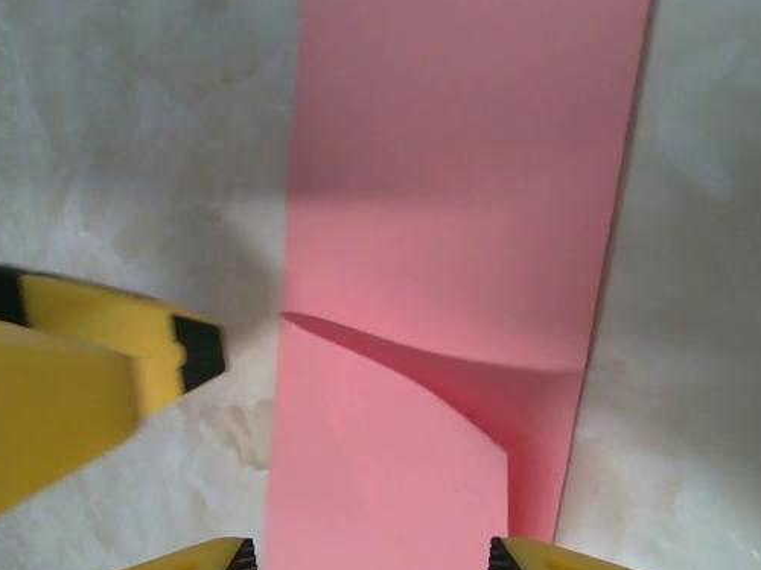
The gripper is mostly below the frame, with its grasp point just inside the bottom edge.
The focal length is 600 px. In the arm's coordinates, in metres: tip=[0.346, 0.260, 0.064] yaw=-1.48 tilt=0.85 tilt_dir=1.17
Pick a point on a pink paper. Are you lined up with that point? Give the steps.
Pink paper: at (461, 198)
Where the gripper would land, going straight down: (540, 487)
Offset right in the picture ≈ -0.020 m
Offset up in the picture ≈ 0.063 m
Picture right, in the arm's axes = (cos(yaw), sin(yaw)) = (cos(-1.48), sin(-1.48)) = (0.091, -0.996)
Picture up, in the arm's axes = (-sin(yaw), cos(yaw)) = (0.996, 0.091)
Move = offset right × picture right + offset up × picture up = -0.020 × (0.091, -0.996) + 0.063 × (0.996, 0.091) = (0.061, 0.026) m
Goal = tip + move = (0.346, 0.260) + (0.061, 0.026) = (0.407, 0.286) m
Length of the move = √(0.061² + 0.026²) = 0.066 m
Lined up (within 0.02 m)? 0.066 ≥ 0.02, so no
